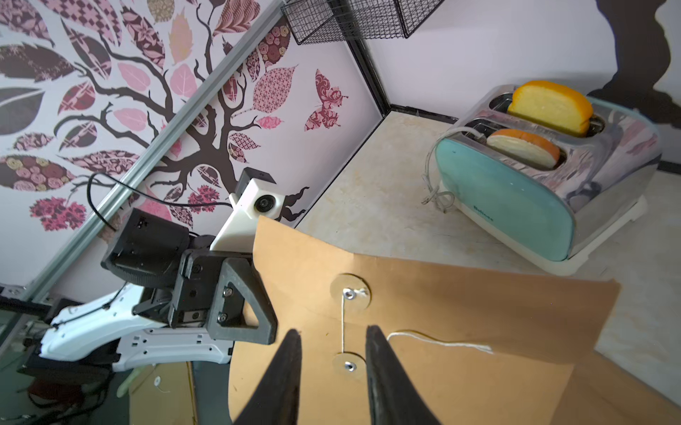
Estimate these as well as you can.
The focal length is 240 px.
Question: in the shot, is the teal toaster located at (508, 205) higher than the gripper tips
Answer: Yes.

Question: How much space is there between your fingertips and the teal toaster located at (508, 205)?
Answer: It's 41 cm.

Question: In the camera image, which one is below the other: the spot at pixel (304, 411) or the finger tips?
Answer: The spot at pixel (304, 411) appears below the finger tips in the camera image.

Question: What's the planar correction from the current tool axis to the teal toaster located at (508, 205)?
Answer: The gripper should go 28 cm to the right and 8 cm down.

